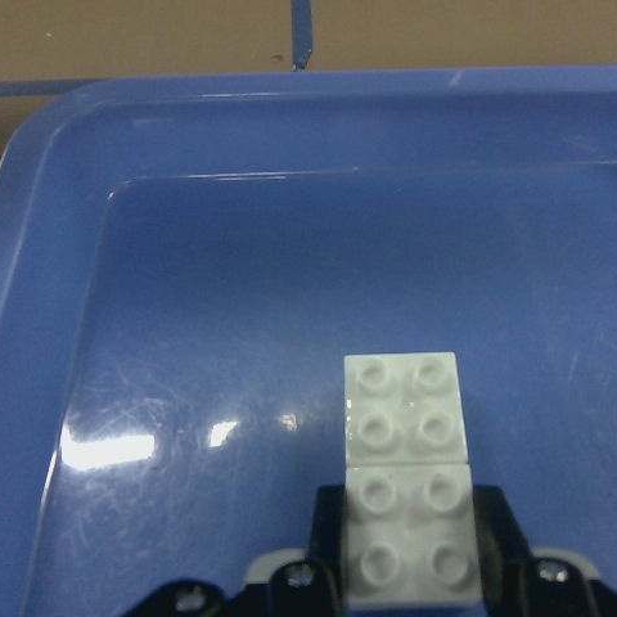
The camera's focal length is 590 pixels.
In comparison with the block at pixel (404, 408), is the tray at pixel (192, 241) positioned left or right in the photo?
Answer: left
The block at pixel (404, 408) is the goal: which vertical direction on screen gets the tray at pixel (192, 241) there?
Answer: down
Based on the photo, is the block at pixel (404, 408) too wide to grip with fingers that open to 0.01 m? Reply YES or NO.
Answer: YES
